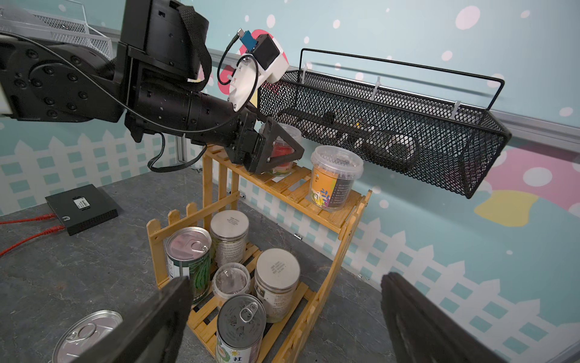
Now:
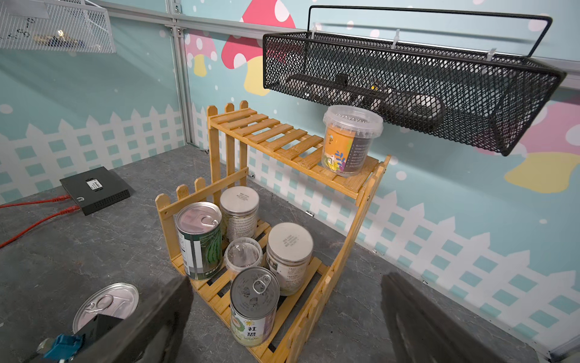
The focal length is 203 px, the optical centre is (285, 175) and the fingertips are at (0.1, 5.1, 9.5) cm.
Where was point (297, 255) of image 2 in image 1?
[284, 282]
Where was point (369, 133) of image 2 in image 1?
[350, 175]
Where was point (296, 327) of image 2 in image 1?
[281, 359]
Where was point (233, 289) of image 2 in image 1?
[220, 318]
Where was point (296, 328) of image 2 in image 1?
[280, 360]
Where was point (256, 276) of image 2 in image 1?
[243, 303]
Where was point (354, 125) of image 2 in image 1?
[337, 168]
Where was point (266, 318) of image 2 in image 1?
[252, 348]
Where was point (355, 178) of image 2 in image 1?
[339, 213]
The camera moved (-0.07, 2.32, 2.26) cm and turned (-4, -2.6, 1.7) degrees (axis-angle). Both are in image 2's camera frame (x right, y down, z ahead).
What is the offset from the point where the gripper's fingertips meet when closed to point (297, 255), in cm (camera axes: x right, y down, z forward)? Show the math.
In image 1: (284, 282)
Lens distortion: small
Corrected for the turn = (284, 282) rotated by (4, 2.6, -1.7) degrees = (296, 264)
Parallax in y = 264 - 255 = 9 px, too small to triangulate
Depth ≈ 34.9 cm
Right of the camera ≈ 2.0 cm
Down from the camera ≈ 12.7 cm
Offset = (right, down, depth) - fingertips = (2.0, 12.7, 34.9) - (0.1, 5.1, 9.5) = (1.9, 7.6, 25.4) cm
Would the fingertips close on that exact spot? no
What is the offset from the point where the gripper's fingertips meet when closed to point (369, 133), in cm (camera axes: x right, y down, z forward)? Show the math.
In image 1: (350, 175)
Lens distortion: small, but non-square pixels can throw off triangulation
Depth ≈ 22.4 cm
Right of the camera ≈ 9.2 cm
Down from the camera ≈ -4.3 cm
Offset = (right, down, depth) - fingertips = (9.2, -4.3, 22.4) - (0.1, 5.1, 9.5) = (9.1, -9.4, 12.9) cm
Would the fingertips close on that exact spot? no
